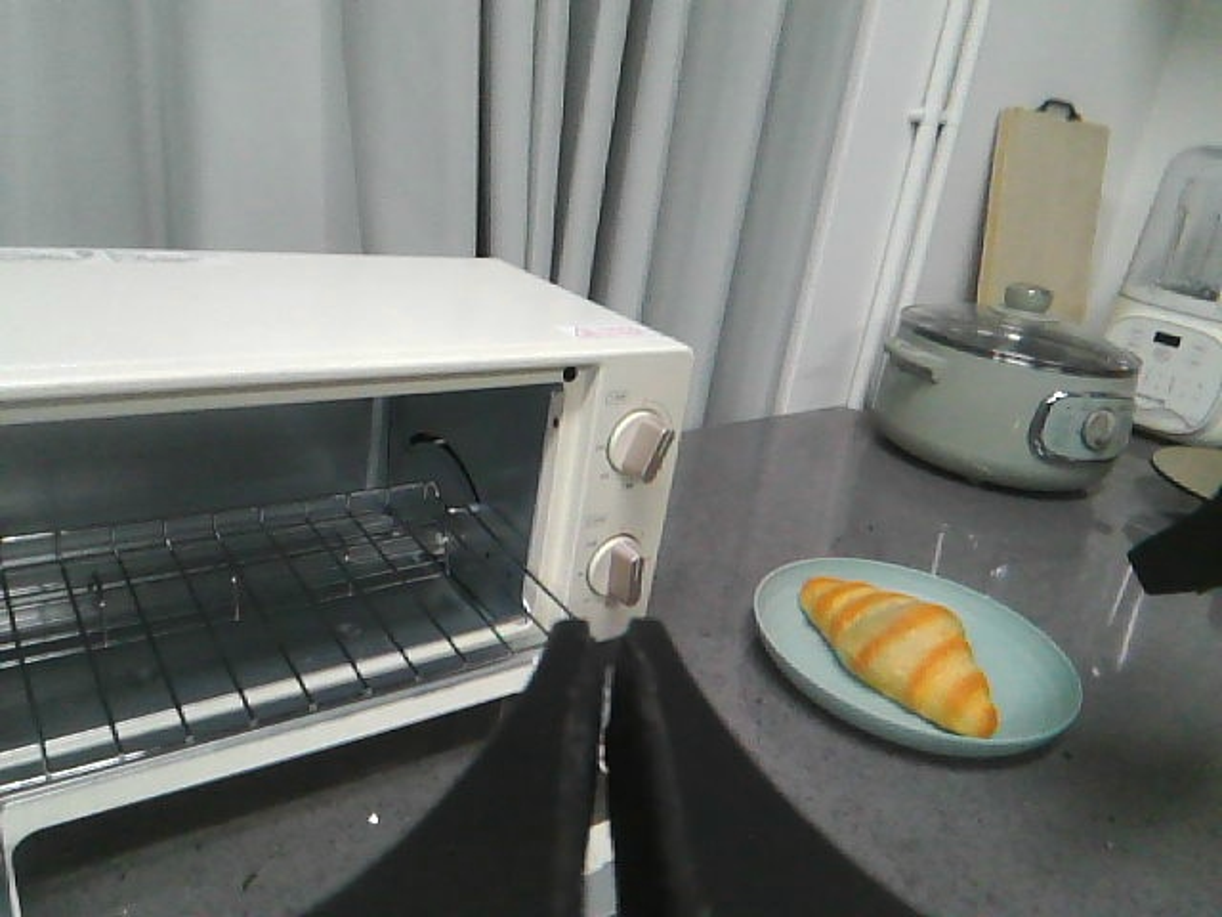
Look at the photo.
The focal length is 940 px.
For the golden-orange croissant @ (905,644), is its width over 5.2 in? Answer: No
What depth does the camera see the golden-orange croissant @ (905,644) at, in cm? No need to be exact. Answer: 57 cm
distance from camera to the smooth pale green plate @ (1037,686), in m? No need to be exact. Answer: 0.61 m
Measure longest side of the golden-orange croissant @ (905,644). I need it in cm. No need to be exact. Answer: 14 cm
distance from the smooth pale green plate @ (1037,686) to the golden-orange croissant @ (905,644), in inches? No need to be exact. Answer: 4 in
